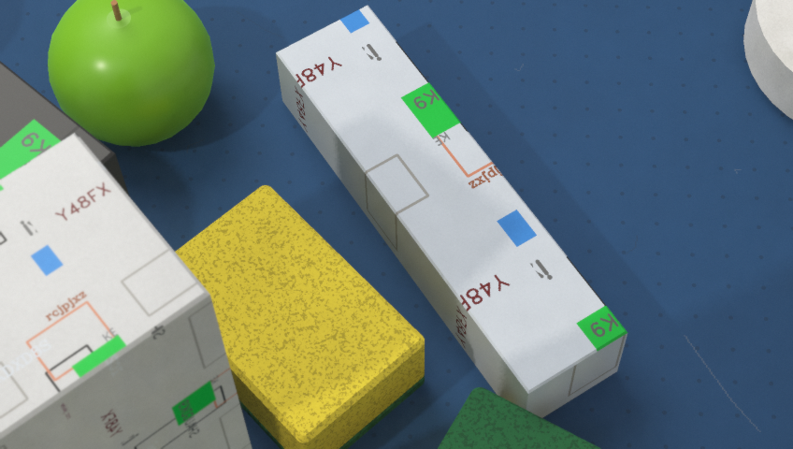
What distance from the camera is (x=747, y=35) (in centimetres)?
64.9

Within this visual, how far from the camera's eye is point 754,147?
0.636 metres

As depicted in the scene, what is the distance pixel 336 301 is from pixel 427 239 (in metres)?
0.043

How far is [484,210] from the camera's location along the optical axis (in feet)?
1.904

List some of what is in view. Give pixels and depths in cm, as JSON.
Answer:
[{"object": "box", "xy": [450, 215], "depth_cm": 57.9}]

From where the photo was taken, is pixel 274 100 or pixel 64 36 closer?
pixel 64 36

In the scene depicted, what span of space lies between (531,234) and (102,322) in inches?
11.62

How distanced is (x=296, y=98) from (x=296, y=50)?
0.80 inches

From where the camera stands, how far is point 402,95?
1.991 feet

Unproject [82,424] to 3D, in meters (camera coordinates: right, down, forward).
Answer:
(-0.064, 0.041, 0.309)

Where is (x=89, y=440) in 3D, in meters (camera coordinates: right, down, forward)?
(-0.064, 0.045, 0.316)

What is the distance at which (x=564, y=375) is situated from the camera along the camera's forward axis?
551 millimetres

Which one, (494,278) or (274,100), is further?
(274,100)

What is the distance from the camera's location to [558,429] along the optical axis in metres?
0.549

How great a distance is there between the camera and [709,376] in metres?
0.585

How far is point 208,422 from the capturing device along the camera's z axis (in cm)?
35.0

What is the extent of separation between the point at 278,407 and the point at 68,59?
0.546 feet

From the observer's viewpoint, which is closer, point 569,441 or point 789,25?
point 569,441
